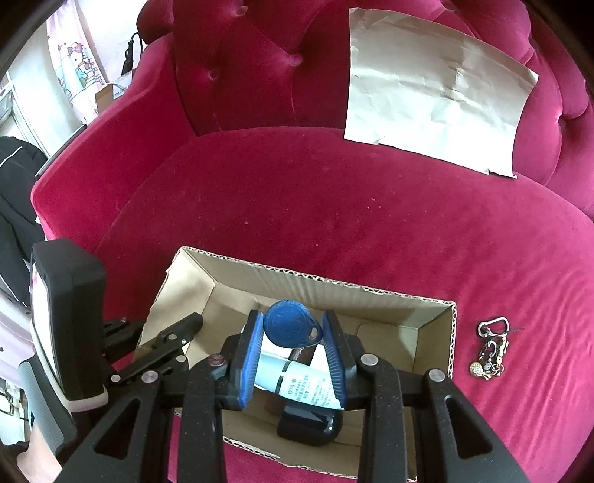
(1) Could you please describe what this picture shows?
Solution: A black gripper with blue-lined fingers holds a round blue item over an open cardboard box on a tufted red velvet sofa, with a sheet of paper and a small metal clip nearby.
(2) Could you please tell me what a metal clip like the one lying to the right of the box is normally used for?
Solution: It is normally used for attaching keys or other small items to something.
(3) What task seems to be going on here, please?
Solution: The gripper seems to be moving a round blue item into or out of an open box.
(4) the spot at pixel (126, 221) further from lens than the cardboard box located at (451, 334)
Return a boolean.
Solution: True
